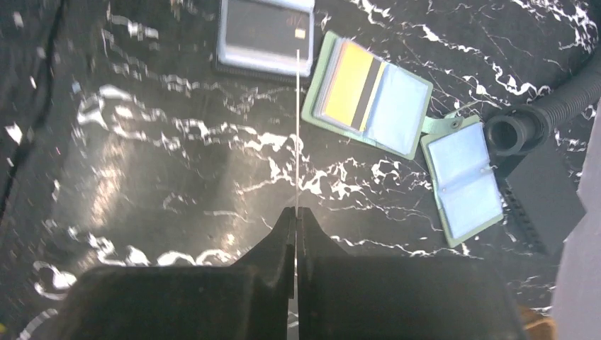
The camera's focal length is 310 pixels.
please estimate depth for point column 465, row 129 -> Around 408 mm.
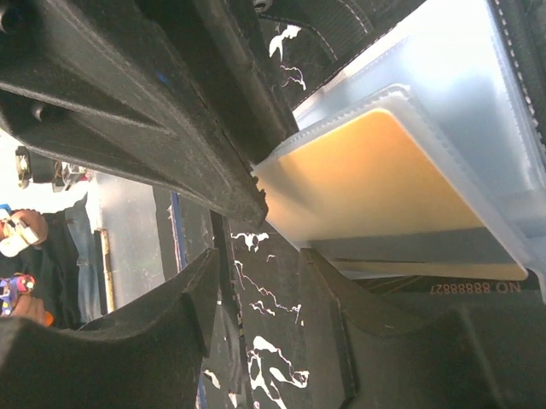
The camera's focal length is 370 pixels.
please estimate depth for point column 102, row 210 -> Around 645 mm.
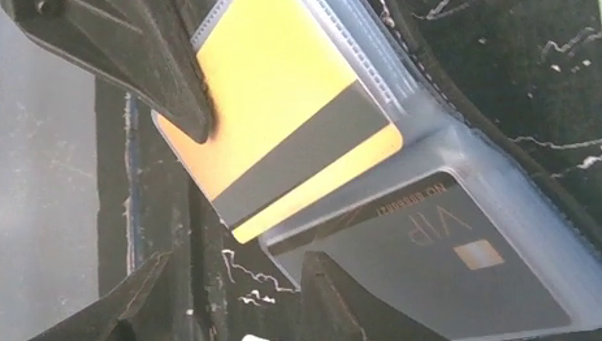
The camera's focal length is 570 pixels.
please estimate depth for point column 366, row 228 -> Around 166 mm.
